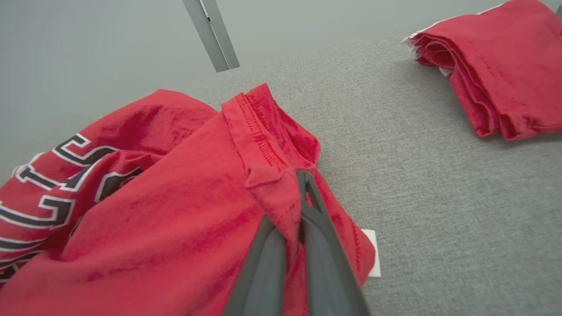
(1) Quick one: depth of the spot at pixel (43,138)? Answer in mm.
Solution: 367 mm.
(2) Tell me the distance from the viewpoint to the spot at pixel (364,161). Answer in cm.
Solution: 17.0 cm.
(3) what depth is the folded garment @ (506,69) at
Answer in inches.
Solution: 5.9 in.
